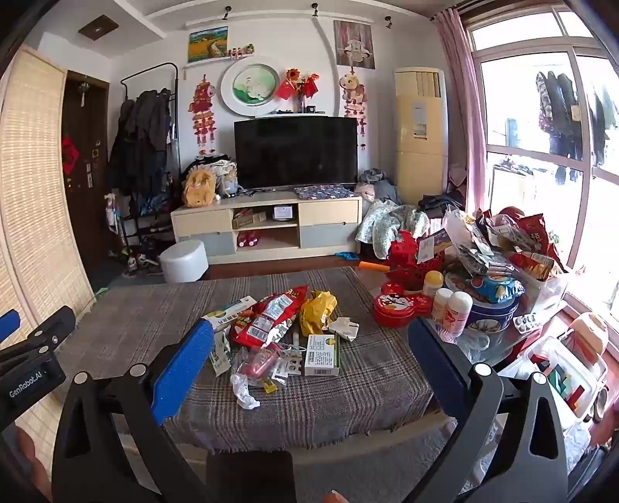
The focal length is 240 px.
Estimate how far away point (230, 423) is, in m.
0.310
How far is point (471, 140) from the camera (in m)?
1.397
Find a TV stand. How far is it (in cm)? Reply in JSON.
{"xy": [323, 228], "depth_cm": 179.4}
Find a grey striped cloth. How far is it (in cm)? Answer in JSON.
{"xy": [381, 388], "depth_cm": 37.2}
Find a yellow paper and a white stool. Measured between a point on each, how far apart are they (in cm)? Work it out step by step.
Yellow paper: at (314, 313), depth ≈ 51.7 cm
White stool: at (183, 260), depth ≈ 137.1 cm
Offset in the image plane ≈ 81.6 cm
Depth offset = 137.1 - 51.7 = 85.4 cm
Total distance = √(offset in the image plane² + depth offset²) = √(81.6² + 85.4²) = 118.1 cm
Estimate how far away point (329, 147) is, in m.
1.945
